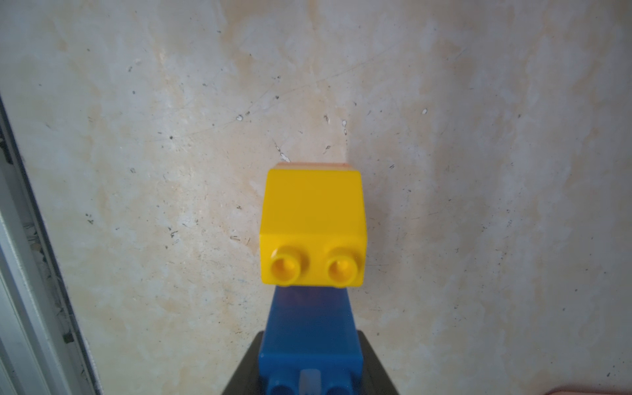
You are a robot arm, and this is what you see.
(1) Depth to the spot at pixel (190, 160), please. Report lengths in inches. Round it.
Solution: 7 inches.
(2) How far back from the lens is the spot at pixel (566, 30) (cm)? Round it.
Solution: 17 centimeters.
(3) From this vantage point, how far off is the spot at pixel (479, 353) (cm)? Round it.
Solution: 25 centimeters.
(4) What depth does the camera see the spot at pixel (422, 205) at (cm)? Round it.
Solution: 19 centimeters.
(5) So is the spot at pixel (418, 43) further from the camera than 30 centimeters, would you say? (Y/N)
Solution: N.
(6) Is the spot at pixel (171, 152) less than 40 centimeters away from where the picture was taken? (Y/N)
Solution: Y.
